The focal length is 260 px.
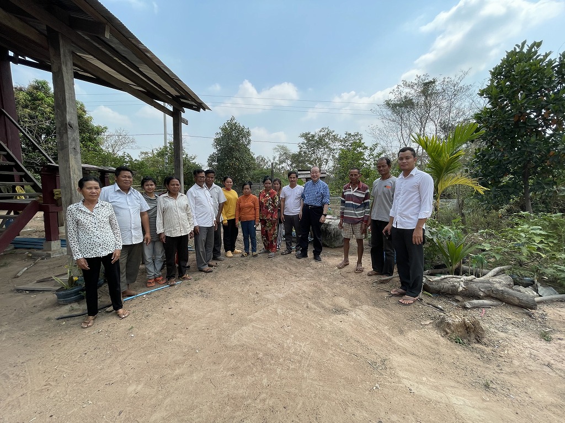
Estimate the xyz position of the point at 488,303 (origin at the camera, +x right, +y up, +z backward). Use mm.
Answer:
(2365, -1061, -2986)

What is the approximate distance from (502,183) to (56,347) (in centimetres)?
772

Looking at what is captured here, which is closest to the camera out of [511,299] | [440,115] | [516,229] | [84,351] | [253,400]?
[253,400]

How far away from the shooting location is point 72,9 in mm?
3086

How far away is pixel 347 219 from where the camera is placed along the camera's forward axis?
4.16 meters

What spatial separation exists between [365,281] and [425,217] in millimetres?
1407

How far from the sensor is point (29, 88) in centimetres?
1172

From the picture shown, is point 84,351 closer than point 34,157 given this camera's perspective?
Yes

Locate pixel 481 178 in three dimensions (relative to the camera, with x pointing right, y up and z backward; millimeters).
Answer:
(4434, 730, -5785)

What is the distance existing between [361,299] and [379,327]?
25.0 inches

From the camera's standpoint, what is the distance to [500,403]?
1.70 meters

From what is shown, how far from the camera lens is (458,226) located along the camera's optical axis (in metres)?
4.19

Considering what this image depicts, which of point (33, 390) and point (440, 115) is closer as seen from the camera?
point (33, 390)

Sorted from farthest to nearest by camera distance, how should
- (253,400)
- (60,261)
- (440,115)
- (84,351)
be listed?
1. (440,115)
2. (60,261)
3. (84,351)
4. (253,400)

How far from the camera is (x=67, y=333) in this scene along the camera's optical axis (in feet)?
8.25

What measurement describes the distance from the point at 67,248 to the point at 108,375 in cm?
228

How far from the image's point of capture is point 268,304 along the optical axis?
311 cm

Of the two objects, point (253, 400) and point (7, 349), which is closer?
point (253, 400)

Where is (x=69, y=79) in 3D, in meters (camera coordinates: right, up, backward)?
(-2.63, 1.63, -3.21)

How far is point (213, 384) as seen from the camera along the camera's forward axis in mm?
1861

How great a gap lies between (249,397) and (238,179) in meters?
14.4

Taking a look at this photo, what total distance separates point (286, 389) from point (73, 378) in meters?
1.58

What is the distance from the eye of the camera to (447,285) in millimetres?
3240
